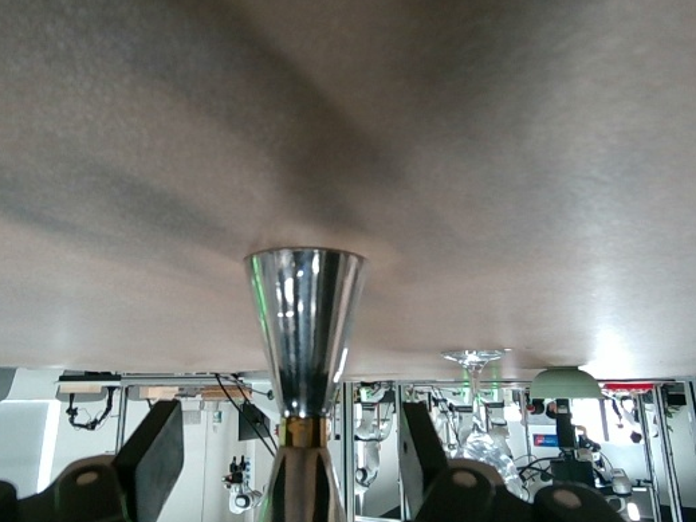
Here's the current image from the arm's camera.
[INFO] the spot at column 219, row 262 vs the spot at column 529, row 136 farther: the spot at column 219, row 262
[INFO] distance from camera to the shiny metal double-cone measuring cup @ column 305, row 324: 157 mm
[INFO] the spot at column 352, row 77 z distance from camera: 69 mm
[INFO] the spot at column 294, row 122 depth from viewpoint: 80 mm
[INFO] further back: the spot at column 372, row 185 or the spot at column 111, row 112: the spot at column 372, row 185
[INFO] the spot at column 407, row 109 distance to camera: 77 mm
